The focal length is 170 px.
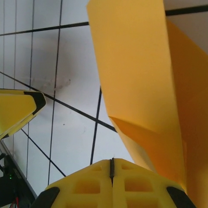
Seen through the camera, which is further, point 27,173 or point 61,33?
point 27,173

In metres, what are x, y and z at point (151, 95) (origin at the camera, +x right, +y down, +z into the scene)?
(0.030, -0.005, 0.107)

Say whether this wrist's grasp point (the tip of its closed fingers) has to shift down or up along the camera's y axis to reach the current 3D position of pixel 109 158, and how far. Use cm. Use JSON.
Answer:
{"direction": "down", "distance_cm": 2.0}

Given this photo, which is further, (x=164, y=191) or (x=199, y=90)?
(x=199, y=90)

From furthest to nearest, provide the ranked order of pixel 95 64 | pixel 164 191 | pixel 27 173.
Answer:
1. pixel 27 173
2. pixel 95 64
3. pixel 164 191

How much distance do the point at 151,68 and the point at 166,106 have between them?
0.080 ft

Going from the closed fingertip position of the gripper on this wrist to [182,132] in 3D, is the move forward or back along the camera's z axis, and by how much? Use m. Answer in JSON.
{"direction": "forward", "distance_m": 0.021}

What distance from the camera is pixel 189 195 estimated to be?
0.360 ft

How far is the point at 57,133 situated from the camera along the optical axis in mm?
254

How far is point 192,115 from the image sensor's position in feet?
0.36

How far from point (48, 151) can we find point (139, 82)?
220 mm

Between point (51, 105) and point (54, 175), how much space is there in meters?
0.11

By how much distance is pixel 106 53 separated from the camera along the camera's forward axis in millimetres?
135

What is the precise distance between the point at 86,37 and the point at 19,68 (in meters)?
0.24

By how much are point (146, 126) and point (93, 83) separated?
0.288 feet

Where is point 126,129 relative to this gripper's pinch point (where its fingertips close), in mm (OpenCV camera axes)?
(12, -16, 37)

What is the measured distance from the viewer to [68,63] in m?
0.22

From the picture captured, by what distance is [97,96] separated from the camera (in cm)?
18.1

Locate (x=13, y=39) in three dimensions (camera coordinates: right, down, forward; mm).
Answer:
(-205, -145, 390)

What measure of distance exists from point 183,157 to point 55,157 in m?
0.20

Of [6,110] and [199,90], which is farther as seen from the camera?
[6,110]

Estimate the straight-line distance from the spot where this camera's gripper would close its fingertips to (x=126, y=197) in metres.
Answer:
0.04

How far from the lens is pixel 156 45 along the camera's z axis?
0.10 metres

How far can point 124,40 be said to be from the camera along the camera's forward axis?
115 mm

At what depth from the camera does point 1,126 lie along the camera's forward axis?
0.14 meters

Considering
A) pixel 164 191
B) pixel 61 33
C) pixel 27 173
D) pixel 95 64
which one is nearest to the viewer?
pixel 164 191

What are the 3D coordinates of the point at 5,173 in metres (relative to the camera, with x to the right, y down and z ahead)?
(-0.256, 0.183, 0.448)
